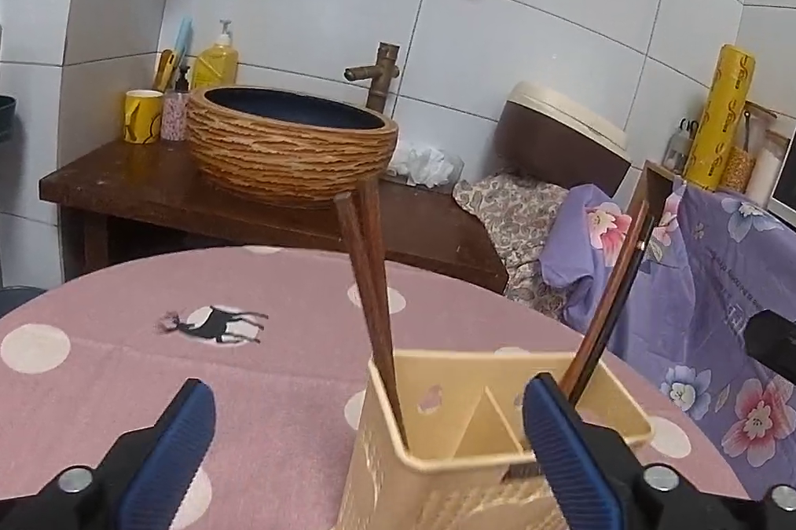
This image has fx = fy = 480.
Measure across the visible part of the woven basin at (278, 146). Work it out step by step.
Real size ≈ 33.4 cm
Opposite edges: (188, 131), (387, 164)
Size in pixels = √((387 - 188)² + (164 - 131)²) = 202 px
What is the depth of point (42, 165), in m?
0.711
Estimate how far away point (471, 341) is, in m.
0.533
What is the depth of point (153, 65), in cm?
99.7
